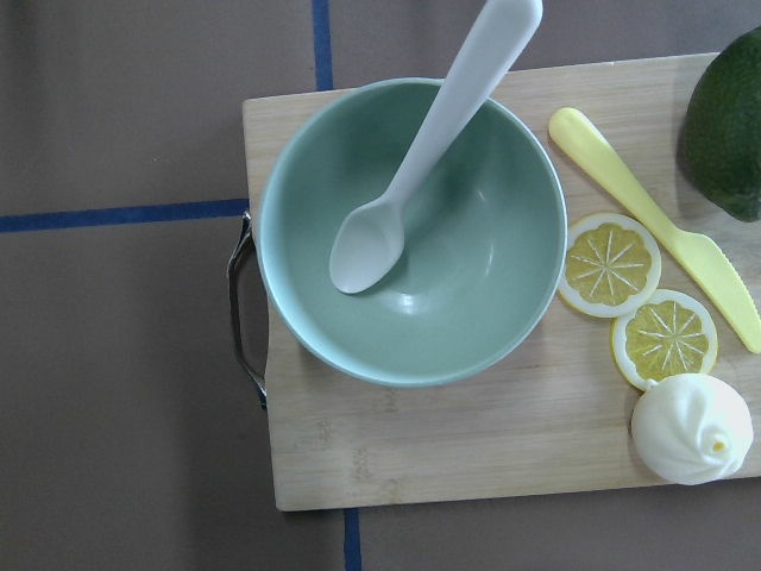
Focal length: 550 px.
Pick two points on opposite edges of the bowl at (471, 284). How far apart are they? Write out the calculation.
True size ~ 13.6 cm
Edges: (266, 182), (556, 285)
Size in pixels = sqrt((556 - 266)**2 + (285 - 182)**2) = 308 px
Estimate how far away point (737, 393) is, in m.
0.306
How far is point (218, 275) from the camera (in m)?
0.333
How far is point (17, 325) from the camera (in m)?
0.338
